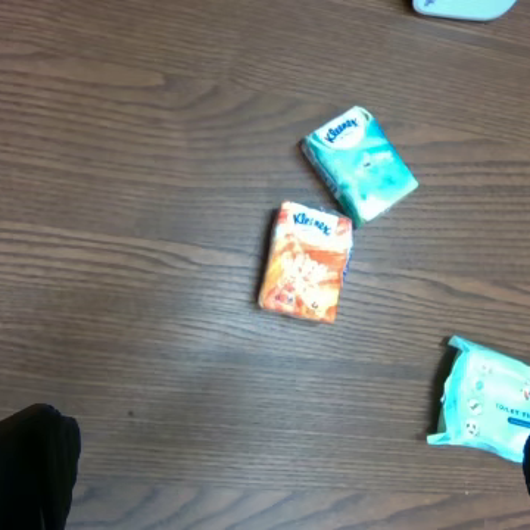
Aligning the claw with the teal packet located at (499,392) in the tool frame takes 5.7 inches right and 6.3 inches down.
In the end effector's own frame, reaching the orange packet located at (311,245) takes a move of 0.4 inches right, 2.2 inches down and 8.7 inches forward.
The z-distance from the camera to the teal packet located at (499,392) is 13.5 inches.
